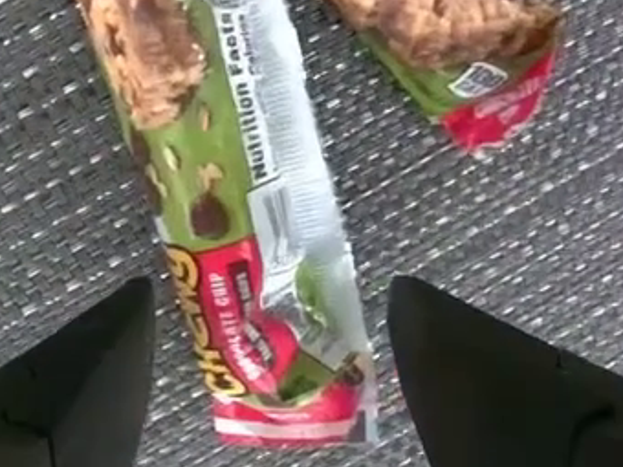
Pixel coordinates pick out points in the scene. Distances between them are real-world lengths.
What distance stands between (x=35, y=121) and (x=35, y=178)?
11mm

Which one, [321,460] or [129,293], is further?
[321,460]

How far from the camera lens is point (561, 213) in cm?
15.1

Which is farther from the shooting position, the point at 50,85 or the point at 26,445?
the point at 50,85

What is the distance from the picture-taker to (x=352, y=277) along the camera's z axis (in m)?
0.127

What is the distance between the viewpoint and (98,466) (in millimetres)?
70

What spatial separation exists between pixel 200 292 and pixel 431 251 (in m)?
0.060

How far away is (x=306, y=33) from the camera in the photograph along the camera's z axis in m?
0.124

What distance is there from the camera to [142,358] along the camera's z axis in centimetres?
9.1

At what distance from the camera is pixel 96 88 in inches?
4.50

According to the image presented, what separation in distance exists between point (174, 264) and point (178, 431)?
0.048 m

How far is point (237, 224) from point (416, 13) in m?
0.052

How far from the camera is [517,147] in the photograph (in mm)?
144

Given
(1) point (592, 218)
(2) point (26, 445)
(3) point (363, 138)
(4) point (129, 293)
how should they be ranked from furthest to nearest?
(1) point (592, 218), (3) point (363, 138), (4) point (129, 293), (2) point (26, 445)

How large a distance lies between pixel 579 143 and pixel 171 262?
0.330 ft

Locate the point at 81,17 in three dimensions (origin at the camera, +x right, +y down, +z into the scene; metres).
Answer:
(-0.045, -0.043, 0.111)

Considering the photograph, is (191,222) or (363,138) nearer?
(191,222)

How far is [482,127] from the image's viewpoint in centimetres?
12.7

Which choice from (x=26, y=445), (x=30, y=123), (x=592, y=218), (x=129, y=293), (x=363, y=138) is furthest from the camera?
(x=592, y=218)

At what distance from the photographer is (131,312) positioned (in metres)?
0.085

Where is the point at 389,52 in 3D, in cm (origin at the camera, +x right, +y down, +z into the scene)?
(1.5, -3.6, 12.0)

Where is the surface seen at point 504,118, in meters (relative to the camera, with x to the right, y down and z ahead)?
(0.037, -0.023, 0.121)
